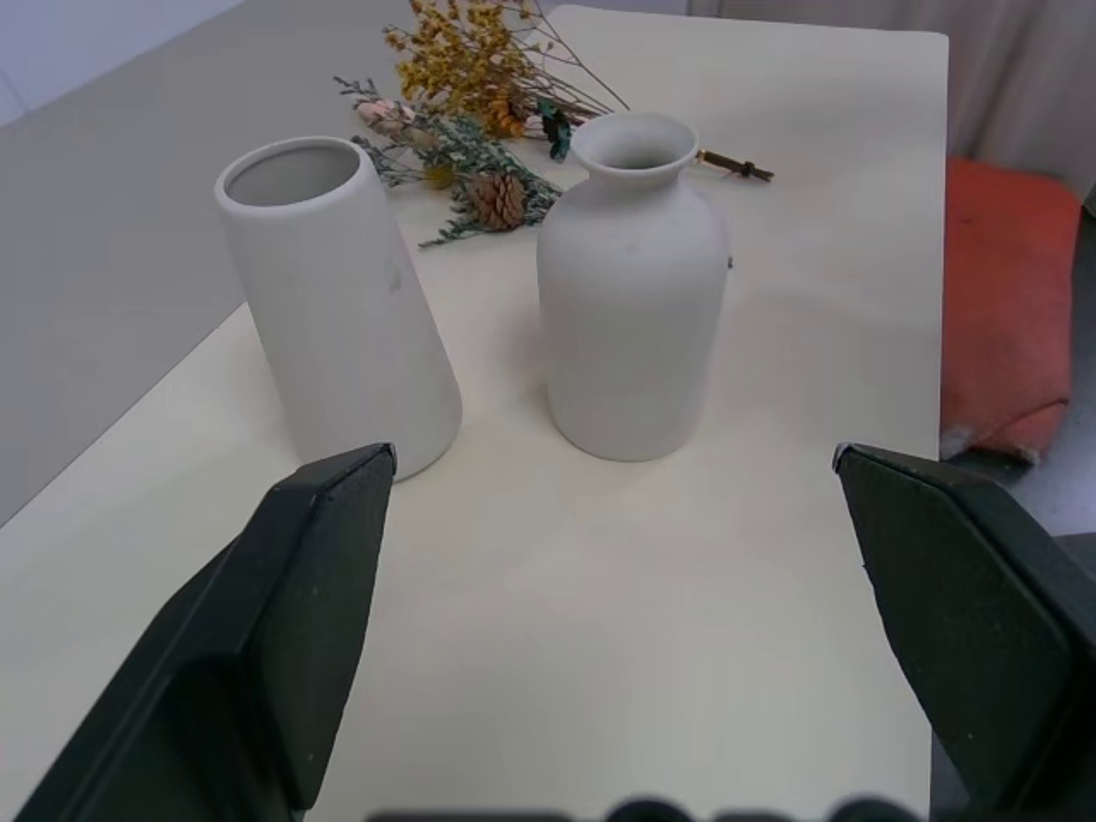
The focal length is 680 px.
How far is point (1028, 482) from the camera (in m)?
1.102
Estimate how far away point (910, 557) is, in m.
0.084
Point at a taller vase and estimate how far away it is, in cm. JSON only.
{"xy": [634, 252], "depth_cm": 24.1}
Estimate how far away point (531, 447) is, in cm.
31.9
